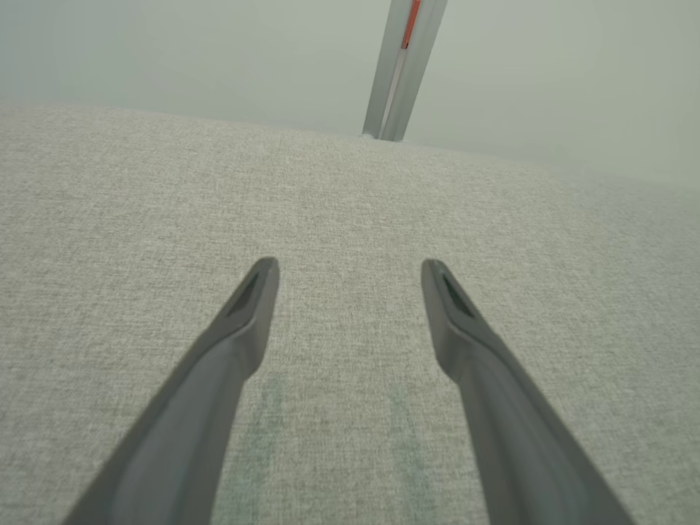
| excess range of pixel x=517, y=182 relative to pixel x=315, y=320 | 15 centimetres |
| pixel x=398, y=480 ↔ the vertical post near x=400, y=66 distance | 60 centimetres |
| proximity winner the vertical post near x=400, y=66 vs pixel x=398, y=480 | Pixel x=398, y=480 |
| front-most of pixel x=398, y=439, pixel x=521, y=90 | Pixel x=398, y=439 |
